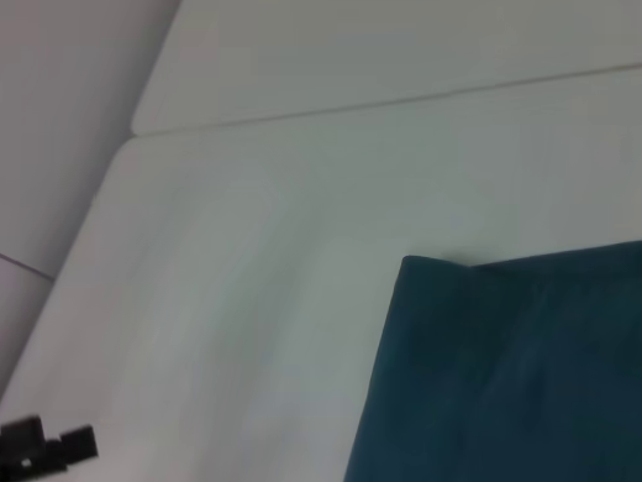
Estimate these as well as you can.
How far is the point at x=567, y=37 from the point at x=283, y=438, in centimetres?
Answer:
around 29.2 centimeters
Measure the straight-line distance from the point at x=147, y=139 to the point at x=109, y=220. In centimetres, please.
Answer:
around 9.2 centimeters
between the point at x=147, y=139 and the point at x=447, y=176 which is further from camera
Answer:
the point at x=147, y=139
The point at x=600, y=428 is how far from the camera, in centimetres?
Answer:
around 32.1 centimeters
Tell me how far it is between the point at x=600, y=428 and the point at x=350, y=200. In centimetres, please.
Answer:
around 24.1 centimeters
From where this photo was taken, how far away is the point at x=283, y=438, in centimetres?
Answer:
around 45.8 centimeters
